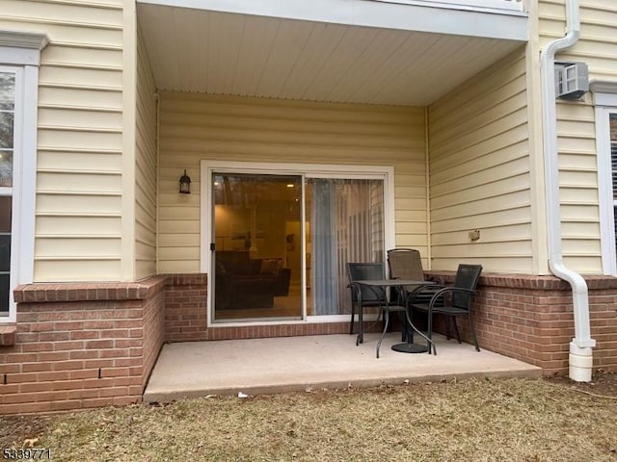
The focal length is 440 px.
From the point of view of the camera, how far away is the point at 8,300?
2887 millimetres

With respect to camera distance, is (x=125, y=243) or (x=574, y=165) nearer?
(x=125, y=243)

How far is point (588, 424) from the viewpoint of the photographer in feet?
8.55

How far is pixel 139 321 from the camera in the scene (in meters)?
2.96

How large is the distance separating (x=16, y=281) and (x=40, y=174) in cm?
73

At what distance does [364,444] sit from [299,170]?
327 cm

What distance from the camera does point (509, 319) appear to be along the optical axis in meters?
3.82

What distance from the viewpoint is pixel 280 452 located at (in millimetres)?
2268

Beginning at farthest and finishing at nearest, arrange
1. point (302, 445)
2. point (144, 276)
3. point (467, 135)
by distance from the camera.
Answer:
point (467, 135), point (144, 276), point (302, 445)

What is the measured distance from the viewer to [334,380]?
319 cm

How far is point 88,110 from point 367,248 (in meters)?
3.35

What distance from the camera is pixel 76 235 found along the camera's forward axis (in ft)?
9.71

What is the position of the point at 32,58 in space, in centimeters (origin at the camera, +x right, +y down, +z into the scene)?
(-187, -117, 295)

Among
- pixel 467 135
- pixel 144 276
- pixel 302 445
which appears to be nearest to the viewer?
pixel 302 445

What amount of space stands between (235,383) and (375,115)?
11.7 feet

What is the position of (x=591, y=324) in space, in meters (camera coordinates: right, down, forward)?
(2.34, 0.78, 3.61)

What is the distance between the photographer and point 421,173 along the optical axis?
537 centimetres

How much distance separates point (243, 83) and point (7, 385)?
332cm

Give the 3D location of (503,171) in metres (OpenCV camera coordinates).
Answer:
(1.80, -0.55, 4.02)

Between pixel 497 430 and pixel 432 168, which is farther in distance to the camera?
pixel 432 168

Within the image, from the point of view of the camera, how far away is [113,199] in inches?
119

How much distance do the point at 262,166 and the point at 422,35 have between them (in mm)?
2157
